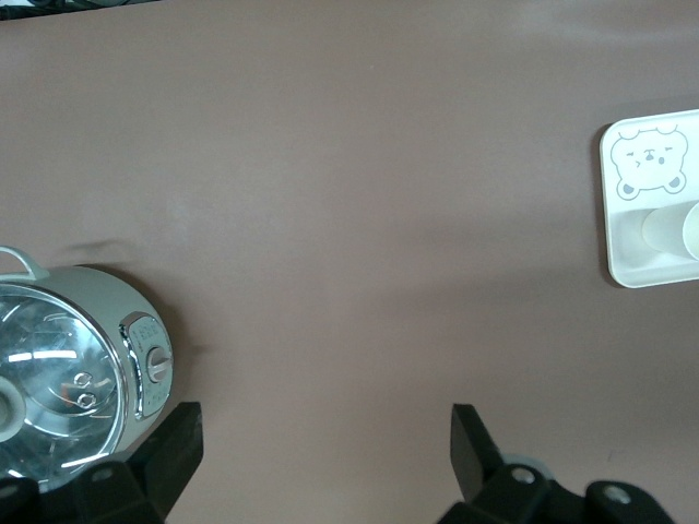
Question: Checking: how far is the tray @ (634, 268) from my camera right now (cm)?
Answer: I'd say 56.7 cm.

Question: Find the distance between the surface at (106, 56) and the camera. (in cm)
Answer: Estimated at 53.3 cm.

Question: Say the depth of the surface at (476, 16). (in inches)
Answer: It's 21.1 in away.

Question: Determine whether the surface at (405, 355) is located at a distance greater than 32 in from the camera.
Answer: no

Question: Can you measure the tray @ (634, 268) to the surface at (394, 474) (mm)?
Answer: Somewhere around 434 mm.

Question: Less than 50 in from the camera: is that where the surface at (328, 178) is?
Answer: yes

